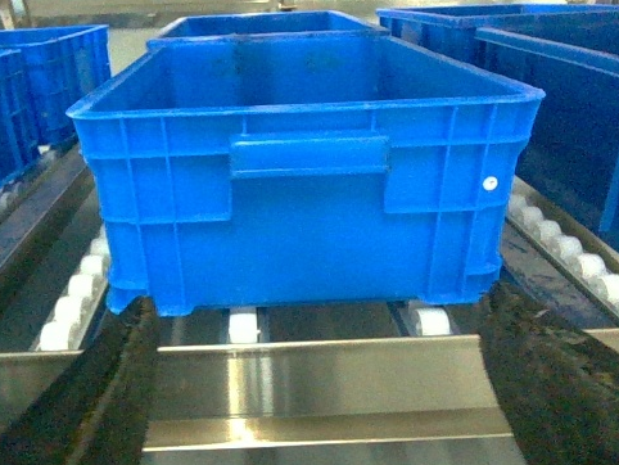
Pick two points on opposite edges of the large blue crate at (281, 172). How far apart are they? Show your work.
Actual size ≈ 28.8 cm
Edges: (97, 181), (515, 162)
Apparent size = sqrt((515 - 97)^2 + (181 - 162)^2) = 418 px
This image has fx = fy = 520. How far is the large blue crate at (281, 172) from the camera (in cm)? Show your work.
Depth = focal length * actual size / apparent size = 520 * 28.8 / 418 = 35.8 cm
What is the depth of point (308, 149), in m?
0.326
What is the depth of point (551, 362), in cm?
7.7
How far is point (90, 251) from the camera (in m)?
0.534
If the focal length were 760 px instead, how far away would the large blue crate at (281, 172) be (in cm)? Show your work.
Depth = focal length * actual size / apparent size = 760 * 28.8 / 418 = 52.4 cm
